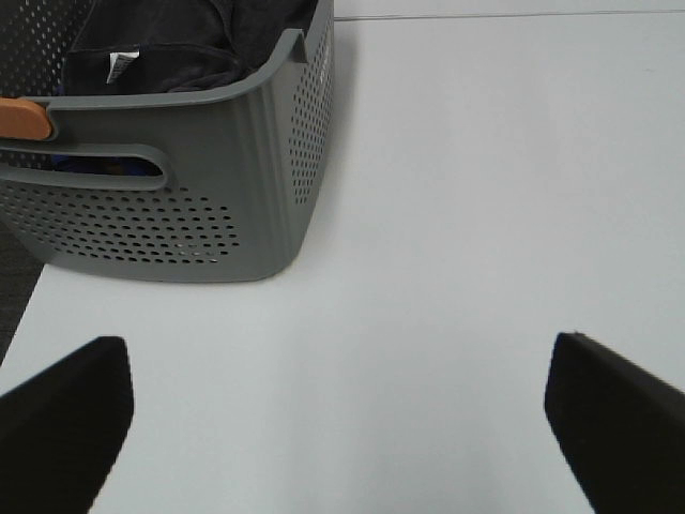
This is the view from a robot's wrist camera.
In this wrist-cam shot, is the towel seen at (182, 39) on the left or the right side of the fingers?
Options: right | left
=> left
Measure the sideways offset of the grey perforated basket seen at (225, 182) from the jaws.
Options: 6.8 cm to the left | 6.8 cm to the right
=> 6.8 cm to the left
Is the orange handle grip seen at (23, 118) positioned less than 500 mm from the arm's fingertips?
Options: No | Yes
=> Yes
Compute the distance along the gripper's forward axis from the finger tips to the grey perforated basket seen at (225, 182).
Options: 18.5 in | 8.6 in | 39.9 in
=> 8.6 in
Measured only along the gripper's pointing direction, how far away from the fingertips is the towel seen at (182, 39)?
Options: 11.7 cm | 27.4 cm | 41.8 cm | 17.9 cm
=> 41.8 cm
